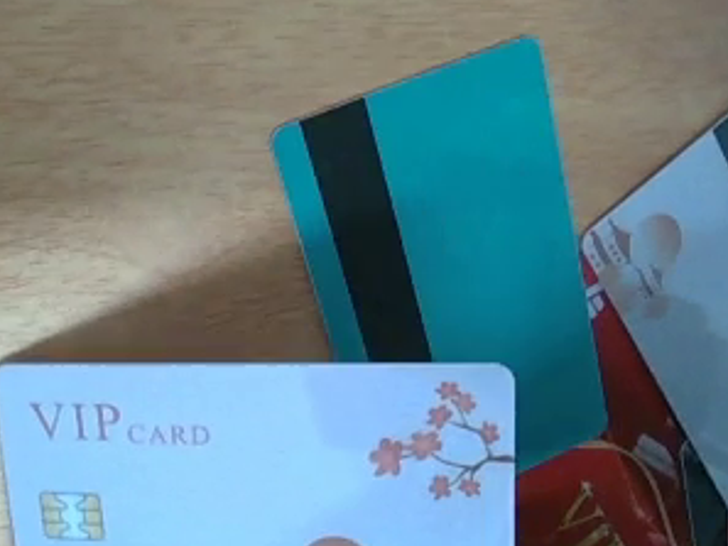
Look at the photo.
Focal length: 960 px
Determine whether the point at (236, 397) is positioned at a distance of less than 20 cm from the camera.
Yep.
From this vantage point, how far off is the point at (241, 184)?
~16.5 cm.
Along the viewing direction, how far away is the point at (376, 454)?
~14.6 cm.
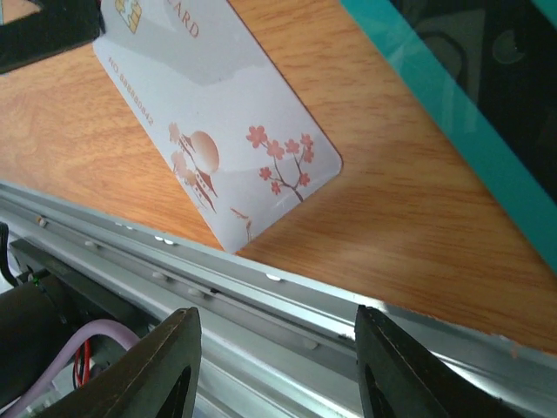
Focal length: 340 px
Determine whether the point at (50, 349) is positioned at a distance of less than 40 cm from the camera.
Yep.
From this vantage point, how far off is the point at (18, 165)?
~22.5 cm.
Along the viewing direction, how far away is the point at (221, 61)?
~8.3 cm.
